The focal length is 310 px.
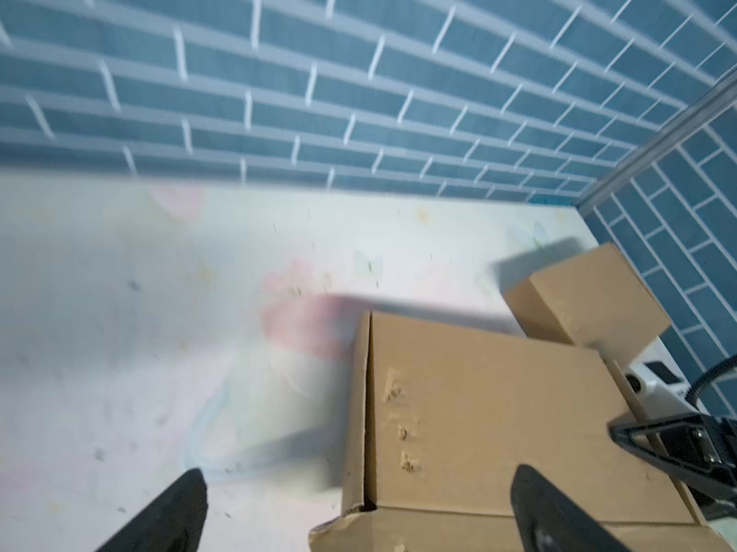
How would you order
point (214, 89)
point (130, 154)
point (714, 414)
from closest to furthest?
point (214, 89) → point (130, 154) → point (714, 414)

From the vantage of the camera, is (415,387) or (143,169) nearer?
(415,387)

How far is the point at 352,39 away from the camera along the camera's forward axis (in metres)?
0.335

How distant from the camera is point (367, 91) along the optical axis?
1.270ft

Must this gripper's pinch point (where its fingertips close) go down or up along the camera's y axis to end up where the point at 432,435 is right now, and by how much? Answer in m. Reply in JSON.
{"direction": "down", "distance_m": 0.059}

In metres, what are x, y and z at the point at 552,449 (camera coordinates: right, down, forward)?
(0.158, 0.141, 0.263)

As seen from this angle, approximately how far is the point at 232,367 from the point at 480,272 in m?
0.377

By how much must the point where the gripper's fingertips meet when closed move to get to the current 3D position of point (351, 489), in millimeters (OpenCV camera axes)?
(-8, 85, 122)

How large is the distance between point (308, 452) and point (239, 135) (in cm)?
34.2

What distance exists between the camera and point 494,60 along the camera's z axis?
40.8cm

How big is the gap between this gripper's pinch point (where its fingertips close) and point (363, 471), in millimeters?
131

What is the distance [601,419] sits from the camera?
304mm

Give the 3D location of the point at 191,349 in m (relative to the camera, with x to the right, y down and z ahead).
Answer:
(-0.163, 0.064, 0.275)

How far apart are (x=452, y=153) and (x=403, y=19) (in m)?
0.220

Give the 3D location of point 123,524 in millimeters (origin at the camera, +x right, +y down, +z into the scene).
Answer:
(-175, 165, 200)

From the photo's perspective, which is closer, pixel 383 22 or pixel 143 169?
pixel 383 22

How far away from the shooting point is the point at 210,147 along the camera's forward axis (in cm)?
38.1

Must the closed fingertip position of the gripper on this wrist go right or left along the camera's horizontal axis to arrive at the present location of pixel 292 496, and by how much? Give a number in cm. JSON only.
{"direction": "left", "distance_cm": 6.0}

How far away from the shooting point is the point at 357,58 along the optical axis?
35.2 centimetres

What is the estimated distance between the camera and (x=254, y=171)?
1.414 ft

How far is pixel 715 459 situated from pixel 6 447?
55.0 cm

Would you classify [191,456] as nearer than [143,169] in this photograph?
Yes

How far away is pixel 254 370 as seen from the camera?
287 mm

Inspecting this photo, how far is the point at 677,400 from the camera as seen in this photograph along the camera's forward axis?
33.0 cm

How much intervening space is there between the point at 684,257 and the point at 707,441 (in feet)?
1.711

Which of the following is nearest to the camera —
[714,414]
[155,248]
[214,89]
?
[155,248]

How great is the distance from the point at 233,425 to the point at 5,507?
0.475ft
